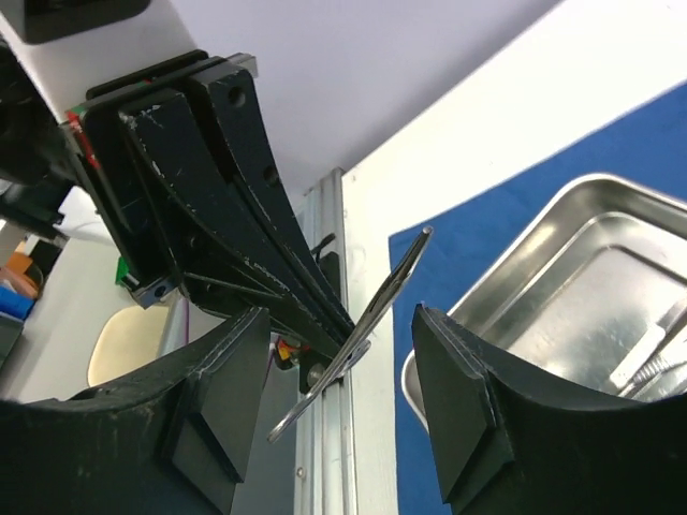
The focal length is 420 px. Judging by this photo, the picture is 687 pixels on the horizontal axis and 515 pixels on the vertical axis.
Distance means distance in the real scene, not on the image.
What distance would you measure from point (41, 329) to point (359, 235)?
1813mm

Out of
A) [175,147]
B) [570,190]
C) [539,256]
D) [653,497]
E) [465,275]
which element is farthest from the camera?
[465,275]

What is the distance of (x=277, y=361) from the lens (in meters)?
0.580

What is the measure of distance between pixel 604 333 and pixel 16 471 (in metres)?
0.348

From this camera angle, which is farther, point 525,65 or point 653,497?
point 525,65

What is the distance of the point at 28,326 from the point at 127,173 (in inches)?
83.03

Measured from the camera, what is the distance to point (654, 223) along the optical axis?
313mm

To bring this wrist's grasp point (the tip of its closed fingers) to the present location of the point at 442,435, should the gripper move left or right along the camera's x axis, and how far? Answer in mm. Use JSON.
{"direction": "right", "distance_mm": 29}

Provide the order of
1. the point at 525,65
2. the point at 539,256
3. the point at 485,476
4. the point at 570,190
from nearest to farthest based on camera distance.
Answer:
the point at 485,476, the point at 570,190, the point at 539,256, the point at 525,65

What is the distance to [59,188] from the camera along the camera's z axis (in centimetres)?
44.2

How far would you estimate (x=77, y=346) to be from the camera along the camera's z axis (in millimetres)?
1767

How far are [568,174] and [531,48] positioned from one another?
220 mm

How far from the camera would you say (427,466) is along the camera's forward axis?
34.9cm

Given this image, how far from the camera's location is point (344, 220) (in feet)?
2.117

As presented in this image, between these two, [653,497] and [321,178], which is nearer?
[653,497]

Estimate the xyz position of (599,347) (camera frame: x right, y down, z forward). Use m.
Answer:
(0.187, 0.066, 0.304)

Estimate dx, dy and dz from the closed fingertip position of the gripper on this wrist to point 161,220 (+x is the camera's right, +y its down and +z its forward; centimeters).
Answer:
(-6.7, -3.3, 1.4)

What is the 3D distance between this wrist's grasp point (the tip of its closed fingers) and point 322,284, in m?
0.029

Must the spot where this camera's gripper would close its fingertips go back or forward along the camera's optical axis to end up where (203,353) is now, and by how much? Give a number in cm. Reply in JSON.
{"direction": "back", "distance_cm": 5.4}

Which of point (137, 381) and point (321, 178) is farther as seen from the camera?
point (321, 178)

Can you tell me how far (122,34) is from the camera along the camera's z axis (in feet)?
0.480

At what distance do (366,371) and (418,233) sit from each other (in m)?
0.170

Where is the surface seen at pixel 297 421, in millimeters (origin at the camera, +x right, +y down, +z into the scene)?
(-52, 198, 505)

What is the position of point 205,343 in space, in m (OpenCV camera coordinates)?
(-0.033, 0.021, 0.102)

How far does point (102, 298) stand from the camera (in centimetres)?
184.5

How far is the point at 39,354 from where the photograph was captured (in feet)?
5.740

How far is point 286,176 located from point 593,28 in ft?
1.627
